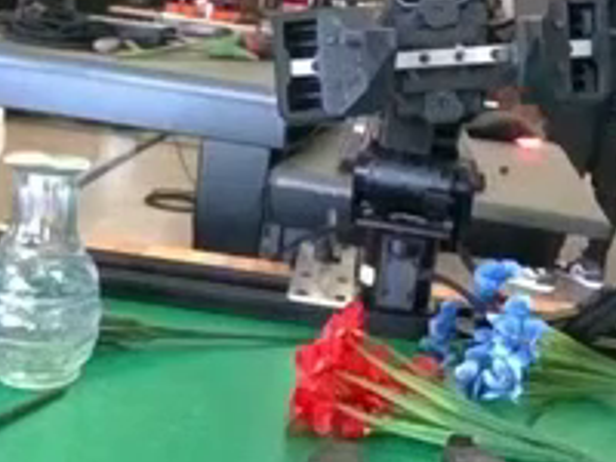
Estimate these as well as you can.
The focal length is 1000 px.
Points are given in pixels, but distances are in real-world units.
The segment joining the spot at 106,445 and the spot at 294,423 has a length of one hundred twelve millimetres.
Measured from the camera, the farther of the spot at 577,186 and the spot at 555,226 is the spot at 577,186.
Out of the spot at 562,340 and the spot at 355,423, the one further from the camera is the spot at 562,340.
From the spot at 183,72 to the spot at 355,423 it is six hundred eight millimetres.
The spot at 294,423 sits five hundred seventy-seven millimetres from the camera.
